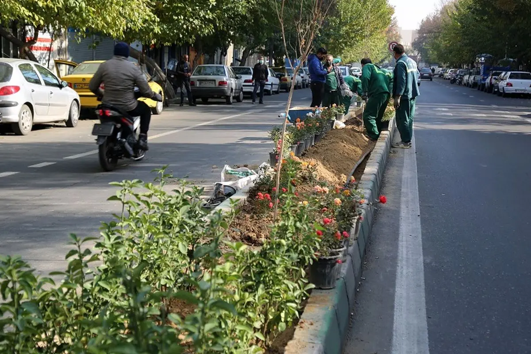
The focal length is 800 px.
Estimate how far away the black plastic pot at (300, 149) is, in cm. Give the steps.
Opposite edges: (301, 141), (299, 156)
Actual size: about 22.7 cm
Size in the image = sqrt((301 - 299)^2 + (156 - 141)^2) = 15 px
Depth = focal length * actual size / size in the image = 800 * 22.7 / 15 = 1210.7 cm
